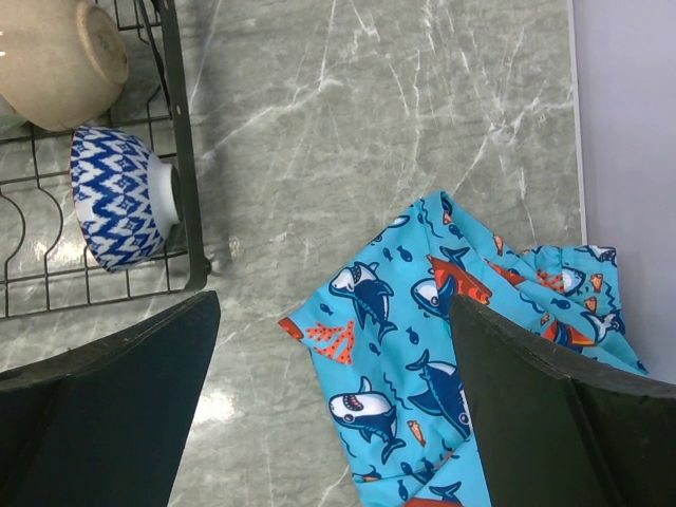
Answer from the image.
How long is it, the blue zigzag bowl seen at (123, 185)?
0.100 meters, roughly.

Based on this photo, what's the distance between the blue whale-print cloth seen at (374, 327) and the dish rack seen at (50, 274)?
I'd say 0.298 meters.

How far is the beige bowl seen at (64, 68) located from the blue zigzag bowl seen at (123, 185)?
Roughly 0.103 meters.

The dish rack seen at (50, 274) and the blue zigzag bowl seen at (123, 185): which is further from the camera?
The dish rack lies farther out.

